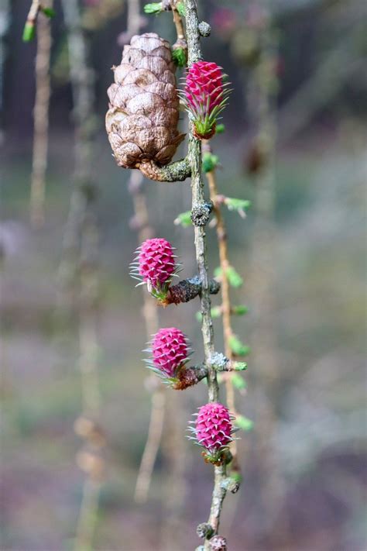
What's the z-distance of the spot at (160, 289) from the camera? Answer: About 21.4 cm.
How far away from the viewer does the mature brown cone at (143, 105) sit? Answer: About 21.6 cm.
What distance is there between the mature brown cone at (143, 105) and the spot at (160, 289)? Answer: About 4.3 cm.
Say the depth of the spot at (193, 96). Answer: About 20.5 cm.
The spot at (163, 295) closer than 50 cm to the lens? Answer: Yes.
